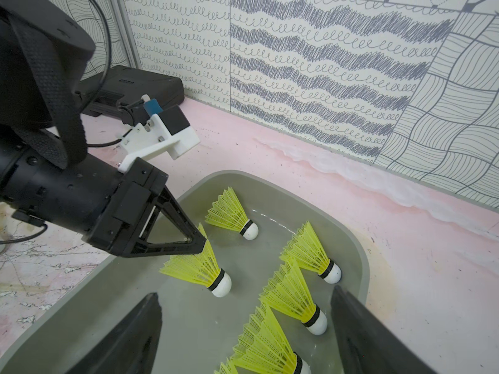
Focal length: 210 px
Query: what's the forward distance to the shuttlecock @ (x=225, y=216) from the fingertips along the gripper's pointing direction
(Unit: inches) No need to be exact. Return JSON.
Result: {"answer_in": 8}
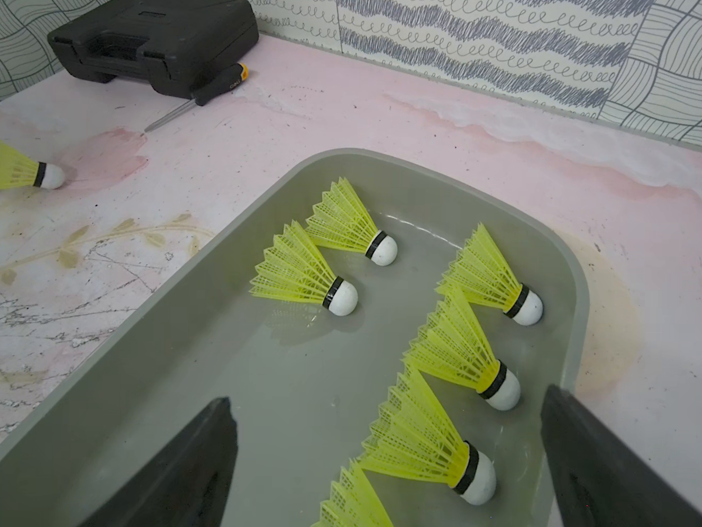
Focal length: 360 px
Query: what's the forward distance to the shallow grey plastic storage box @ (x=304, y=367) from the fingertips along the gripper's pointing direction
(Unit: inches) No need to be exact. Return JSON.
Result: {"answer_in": 5}
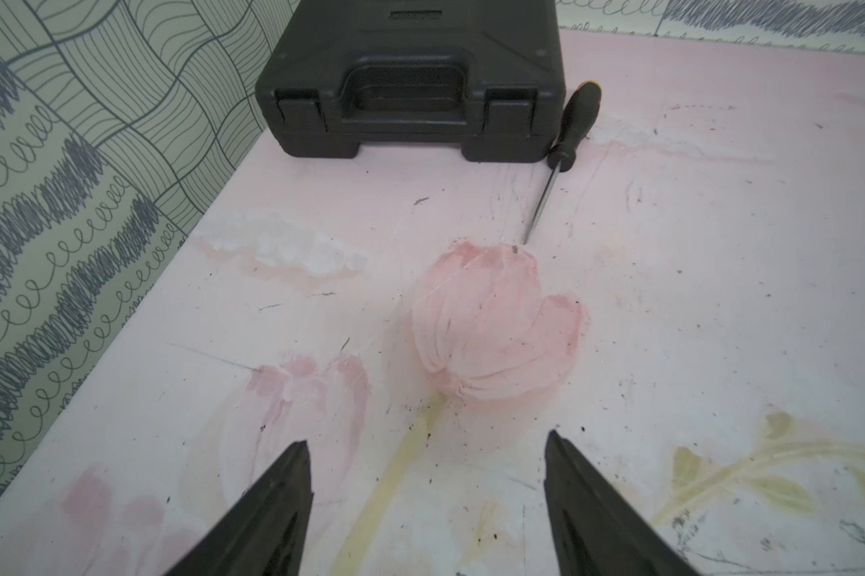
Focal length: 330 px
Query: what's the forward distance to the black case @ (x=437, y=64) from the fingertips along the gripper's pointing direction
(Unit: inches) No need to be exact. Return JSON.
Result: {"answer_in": 9}
